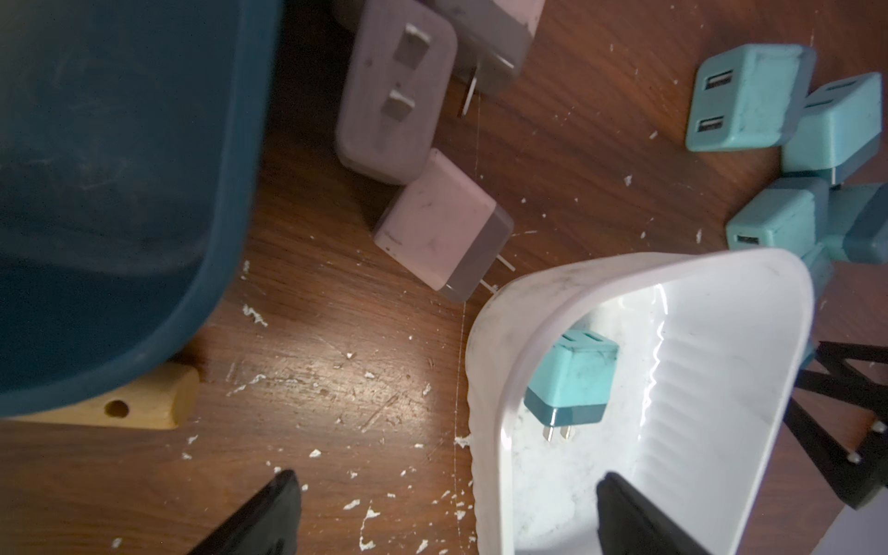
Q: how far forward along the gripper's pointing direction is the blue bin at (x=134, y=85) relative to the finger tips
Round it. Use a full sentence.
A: Along the tool axis, the blue bin at (x=134, y=85) sits beyond the tool tip by 0.05 metres.
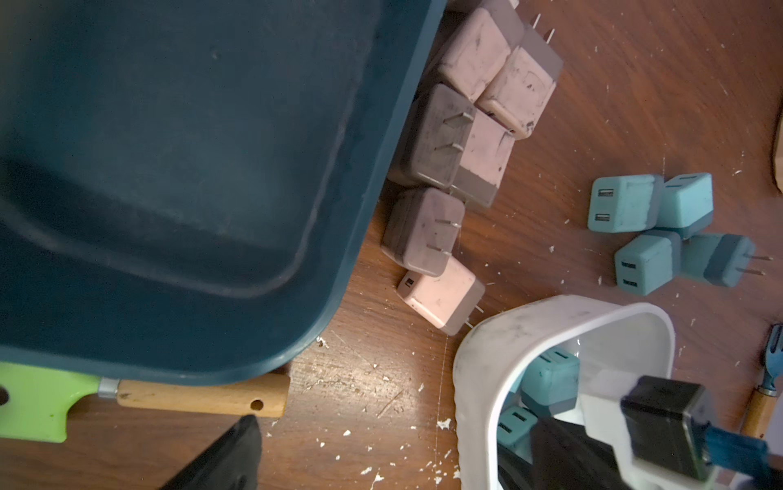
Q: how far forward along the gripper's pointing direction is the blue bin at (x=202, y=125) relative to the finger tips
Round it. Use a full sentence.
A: Along the tool axis, the blue bin at (x=202, y=125) sits beyond the tool tip by 0.09 metres.
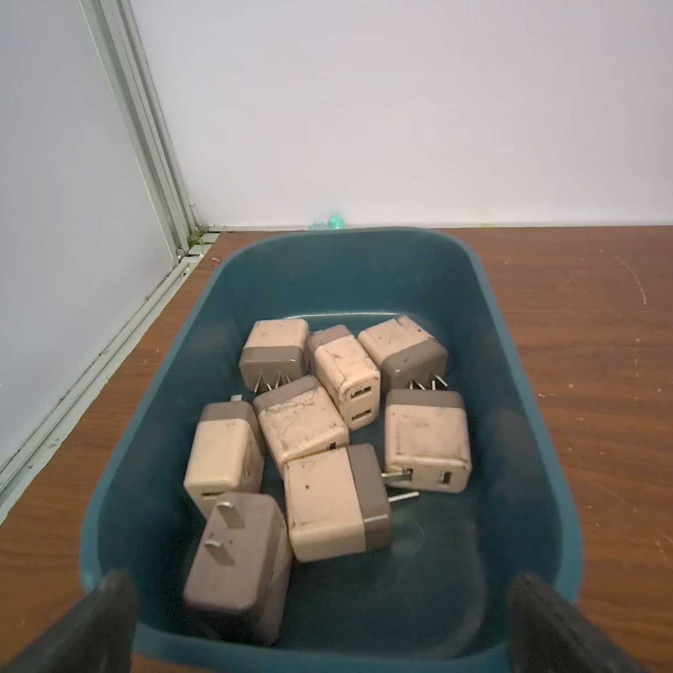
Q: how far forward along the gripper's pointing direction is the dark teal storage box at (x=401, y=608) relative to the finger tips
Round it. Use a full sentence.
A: Along the tool axis, the dark teal storage box at (x=401, y=608) sits beyond the tool tip by 0.03 metres.
